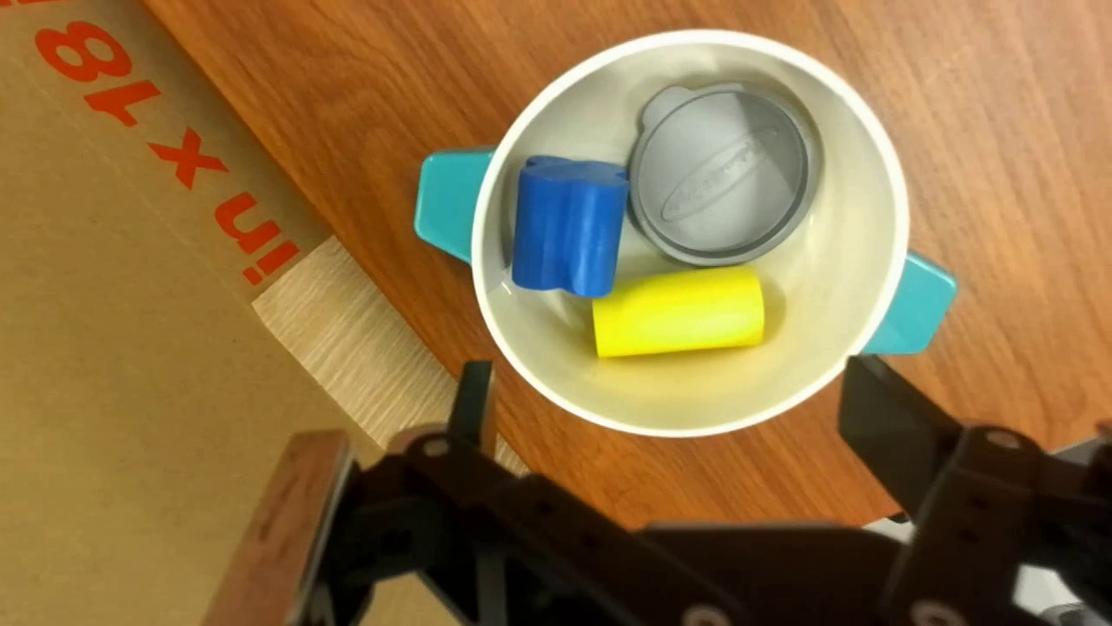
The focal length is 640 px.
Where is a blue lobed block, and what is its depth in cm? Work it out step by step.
Location: (573, 192)
Opposite edges: (516, 218), (620, 233)
Apparent size = sqrt((620 - 516)**2 + (233 - 218)**2) = 105 px
Real size ~ 3.5 cm
Distance = focal length * real size / apparent size = 640 * 3.5 / 105 = 21.3 cm
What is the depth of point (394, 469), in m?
0.114
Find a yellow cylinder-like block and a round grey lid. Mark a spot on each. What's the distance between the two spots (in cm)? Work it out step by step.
Yellow cylinder-like block: at (689, 309), depth ~ 22.9 cm
Round grey lid: at (724, 168), depth ~ 23.3 cm
Offset in the image plane ~ 5.4 cm
Depth offset = 23.3 - 22.9 = 0.4 cm
Distance = sqrt(offset in the image plane**2 + depth offset**2) = sqrt(5.4**2 + 0.4**2) = 5.4 cm
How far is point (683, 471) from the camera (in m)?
0.296
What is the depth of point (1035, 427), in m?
0.272
